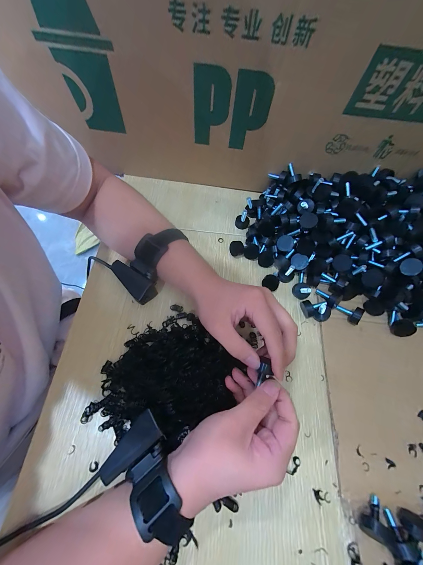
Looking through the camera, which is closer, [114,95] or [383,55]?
[383,55]

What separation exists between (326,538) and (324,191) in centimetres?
41.8

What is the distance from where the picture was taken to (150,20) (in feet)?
0.765

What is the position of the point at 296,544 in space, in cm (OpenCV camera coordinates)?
(8.8, 27.0, 21.3)

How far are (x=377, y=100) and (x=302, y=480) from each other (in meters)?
0.462

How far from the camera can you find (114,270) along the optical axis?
294mm

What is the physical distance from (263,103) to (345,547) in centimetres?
51.7

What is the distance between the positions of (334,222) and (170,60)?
0.295m

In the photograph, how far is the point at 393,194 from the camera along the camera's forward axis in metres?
0.319

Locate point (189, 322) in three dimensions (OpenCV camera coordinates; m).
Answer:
(-0.031, 0.057, 0.294)

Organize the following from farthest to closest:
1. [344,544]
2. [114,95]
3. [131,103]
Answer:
1. [131,103]
2. [114,95]
3. [344,544]

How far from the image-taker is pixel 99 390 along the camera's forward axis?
0.841 ft

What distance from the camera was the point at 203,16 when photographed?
0.698 feet

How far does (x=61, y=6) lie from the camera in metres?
0.219

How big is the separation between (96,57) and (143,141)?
0.119m

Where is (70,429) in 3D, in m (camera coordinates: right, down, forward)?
(-0.162, 0.170, 0.238)

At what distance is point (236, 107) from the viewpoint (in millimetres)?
285

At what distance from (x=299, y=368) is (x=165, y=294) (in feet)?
0.704

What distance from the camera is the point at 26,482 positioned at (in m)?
0.214

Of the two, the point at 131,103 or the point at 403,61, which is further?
the point at 131,103

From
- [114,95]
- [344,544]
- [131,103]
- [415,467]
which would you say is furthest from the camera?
[131,103]

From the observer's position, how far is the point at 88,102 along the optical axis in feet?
0.973

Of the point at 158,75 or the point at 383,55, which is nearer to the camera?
the point at 383,55
